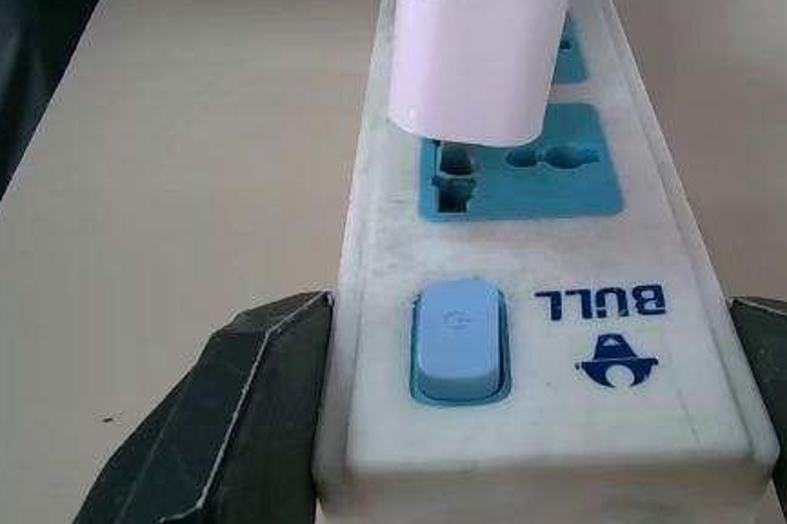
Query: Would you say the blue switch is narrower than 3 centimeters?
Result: Yes.
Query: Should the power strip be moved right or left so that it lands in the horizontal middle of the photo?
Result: left
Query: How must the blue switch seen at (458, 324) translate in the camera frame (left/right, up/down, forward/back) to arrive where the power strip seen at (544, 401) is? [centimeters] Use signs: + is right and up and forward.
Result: 1.0, -0.9, -0.5
